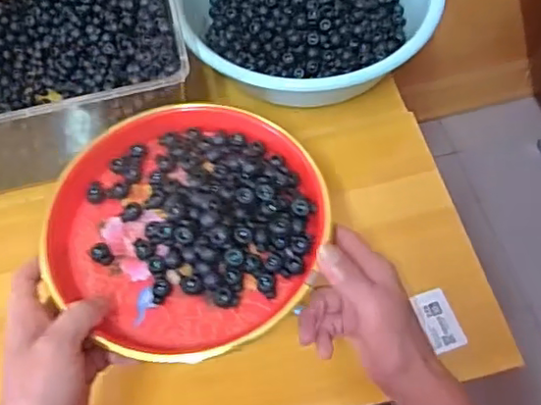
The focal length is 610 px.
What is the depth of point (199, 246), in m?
0.464
